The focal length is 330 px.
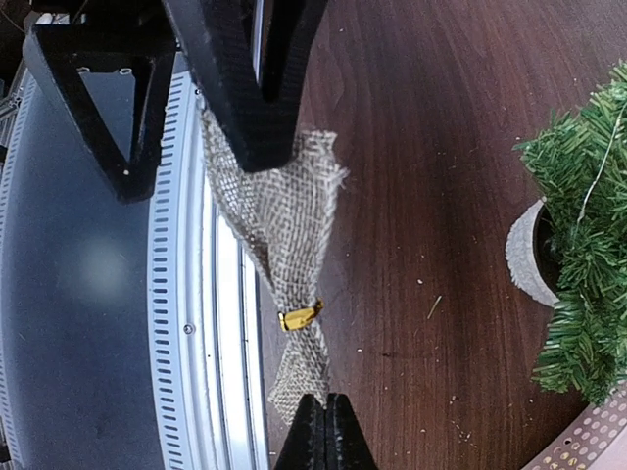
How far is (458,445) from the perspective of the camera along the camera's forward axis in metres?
0.267

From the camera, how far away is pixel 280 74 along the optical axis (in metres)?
0.070

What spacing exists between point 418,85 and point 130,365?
0.453 meters

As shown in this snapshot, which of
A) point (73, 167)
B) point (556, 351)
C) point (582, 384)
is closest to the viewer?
point (582, 384)

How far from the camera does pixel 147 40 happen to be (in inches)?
4.21

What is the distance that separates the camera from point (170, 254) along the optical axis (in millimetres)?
332

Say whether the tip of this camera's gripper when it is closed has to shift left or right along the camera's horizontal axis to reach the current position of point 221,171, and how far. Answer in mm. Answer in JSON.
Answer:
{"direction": "left", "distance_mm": 27}

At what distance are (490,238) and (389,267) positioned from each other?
0.351 ft

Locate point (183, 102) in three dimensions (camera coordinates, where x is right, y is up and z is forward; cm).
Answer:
(-16.5, 16.0, 36.4)

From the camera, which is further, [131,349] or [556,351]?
[131,349]

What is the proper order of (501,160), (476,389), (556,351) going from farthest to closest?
(501,160) > (476,389) > (556,351)

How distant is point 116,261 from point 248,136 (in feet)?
1.175

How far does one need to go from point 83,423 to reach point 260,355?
0.283 metres

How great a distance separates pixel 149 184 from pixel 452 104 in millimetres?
324

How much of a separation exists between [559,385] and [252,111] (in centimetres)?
20.2

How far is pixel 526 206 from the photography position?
0.982 ft

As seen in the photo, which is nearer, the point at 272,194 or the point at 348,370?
the point at 272,194

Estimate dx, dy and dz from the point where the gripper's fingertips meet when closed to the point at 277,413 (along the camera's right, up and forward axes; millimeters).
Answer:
(-42, -124, 202)

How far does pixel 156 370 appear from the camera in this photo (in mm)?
312

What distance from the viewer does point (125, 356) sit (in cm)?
31.9

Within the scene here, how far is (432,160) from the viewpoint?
0.319 metres

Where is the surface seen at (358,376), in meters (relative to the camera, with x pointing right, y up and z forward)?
(0.037, -0.135, 0.292)

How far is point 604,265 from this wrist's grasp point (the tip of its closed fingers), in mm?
143

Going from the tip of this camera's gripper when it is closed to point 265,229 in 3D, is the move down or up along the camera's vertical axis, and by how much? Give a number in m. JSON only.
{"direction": "up", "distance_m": 0.055}

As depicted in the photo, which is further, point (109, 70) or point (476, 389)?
point (476, 389)

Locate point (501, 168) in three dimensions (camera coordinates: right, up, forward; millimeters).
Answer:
(191, 67, 308)

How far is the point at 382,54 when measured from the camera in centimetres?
34.6
